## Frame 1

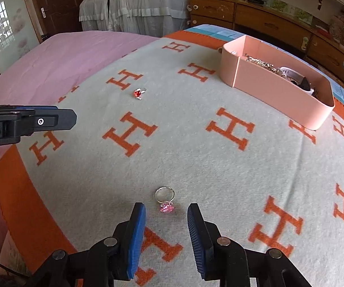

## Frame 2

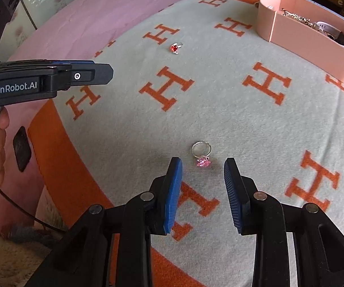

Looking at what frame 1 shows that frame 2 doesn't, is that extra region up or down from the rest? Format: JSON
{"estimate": "up"}

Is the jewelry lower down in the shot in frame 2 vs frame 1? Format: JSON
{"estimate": "no"}

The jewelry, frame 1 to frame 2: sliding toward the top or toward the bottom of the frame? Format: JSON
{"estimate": "toward the top"}

